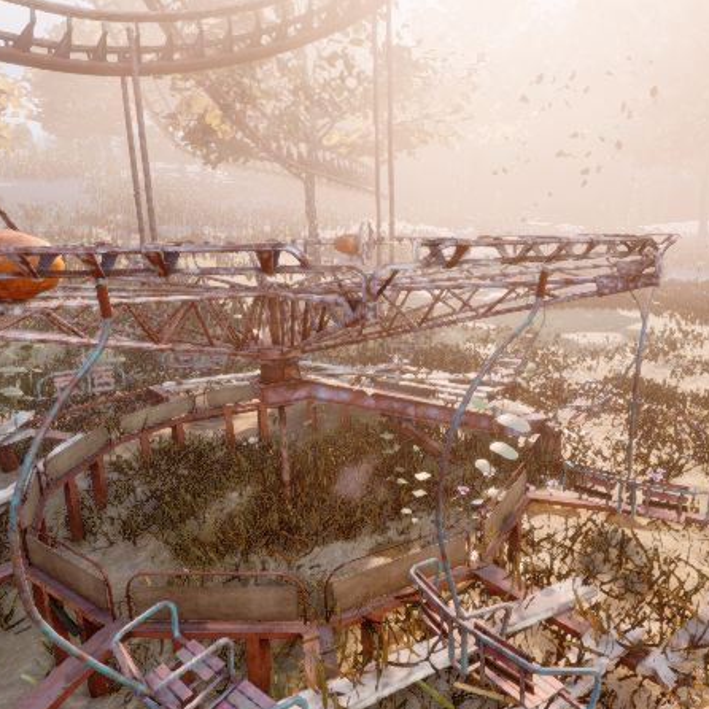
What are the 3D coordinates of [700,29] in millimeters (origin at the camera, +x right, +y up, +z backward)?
(32103, 30091, -44888)

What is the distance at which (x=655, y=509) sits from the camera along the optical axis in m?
4.95

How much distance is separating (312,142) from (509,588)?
1100 inches

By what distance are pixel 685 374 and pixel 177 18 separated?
17.0m

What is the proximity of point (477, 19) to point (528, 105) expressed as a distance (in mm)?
10068

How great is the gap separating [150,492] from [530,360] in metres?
11.1

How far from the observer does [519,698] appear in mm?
3017

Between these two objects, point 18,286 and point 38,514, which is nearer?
point 18,286

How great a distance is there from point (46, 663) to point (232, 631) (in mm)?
2956

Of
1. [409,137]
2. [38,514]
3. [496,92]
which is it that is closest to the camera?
[38,514]

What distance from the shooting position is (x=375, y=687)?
3839 mm

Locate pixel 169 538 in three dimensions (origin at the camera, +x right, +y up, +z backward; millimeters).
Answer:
(-2824, -2835, -8079)

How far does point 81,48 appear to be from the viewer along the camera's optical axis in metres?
14.7

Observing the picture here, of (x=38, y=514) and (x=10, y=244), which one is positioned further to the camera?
(x=38, y=514)

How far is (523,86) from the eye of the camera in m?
56.0

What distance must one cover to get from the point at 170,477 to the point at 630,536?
761 cm

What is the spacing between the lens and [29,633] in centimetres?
648

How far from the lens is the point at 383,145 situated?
98.1 feet

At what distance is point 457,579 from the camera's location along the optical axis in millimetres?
5122

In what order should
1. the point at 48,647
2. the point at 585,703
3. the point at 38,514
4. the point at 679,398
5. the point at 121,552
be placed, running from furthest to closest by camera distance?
the point at 679,398, the point at 121,552, the point at 38,514, the point at 48,647, the point at 585,703

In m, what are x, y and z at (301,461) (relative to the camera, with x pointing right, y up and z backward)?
(-0.91, -1.90, -9.11)

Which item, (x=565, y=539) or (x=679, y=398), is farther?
(x=679, y=398)

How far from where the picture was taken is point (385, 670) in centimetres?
404
